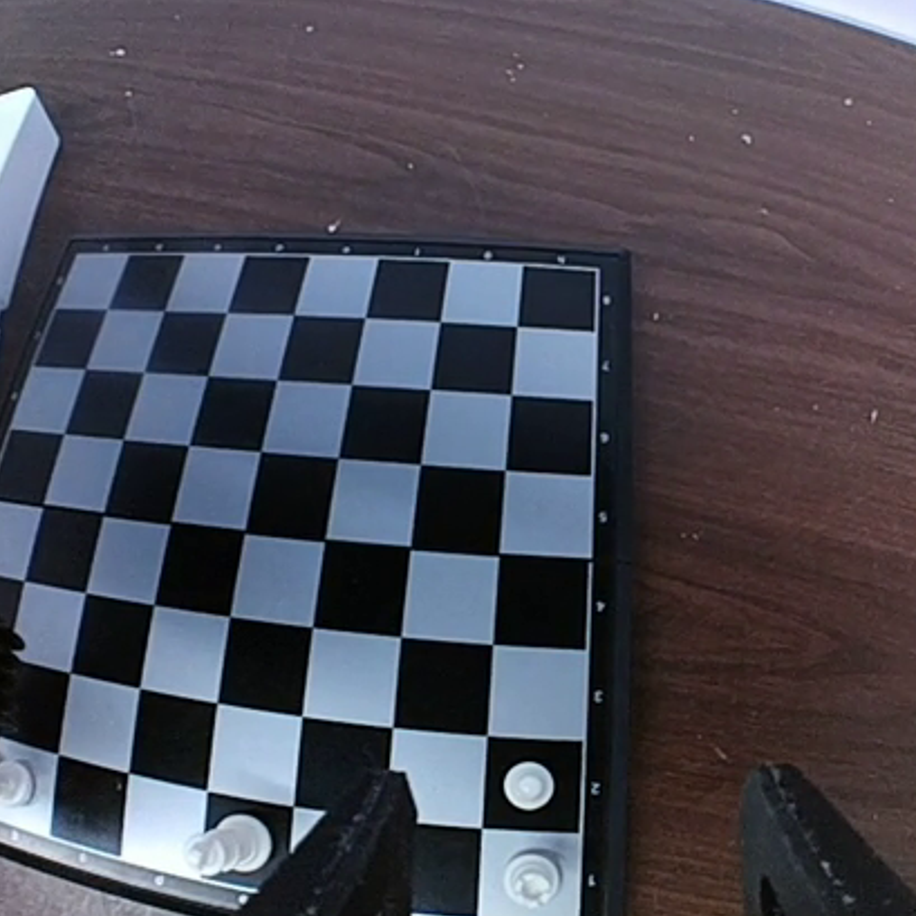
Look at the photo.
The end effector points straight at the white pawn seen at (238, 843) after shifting 0.11 meters to the left and 0.13 meters down.
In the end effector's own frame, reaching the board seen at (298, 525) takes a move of 0.10 meters to the left, 0.06 meters down and 0.16 meters forward.
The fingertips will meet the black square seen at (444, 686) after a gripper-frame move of 0.04 meters to the left, 0.10 meters down and 0.12 meters forward.
